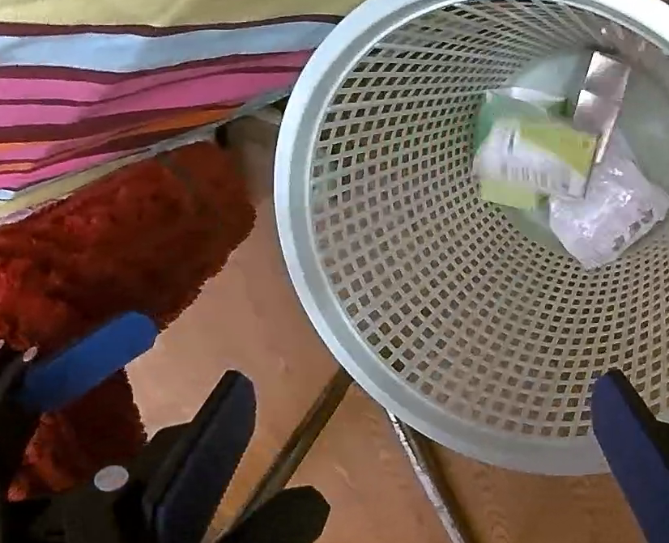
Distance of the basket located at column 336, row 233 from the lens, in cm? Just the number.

27.7

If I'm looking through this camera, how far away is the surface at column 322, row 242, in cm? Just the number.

27.1

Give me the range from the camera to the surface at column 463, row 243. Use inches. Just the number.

14.0

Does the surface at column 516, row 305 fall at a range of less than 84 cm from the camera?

yep

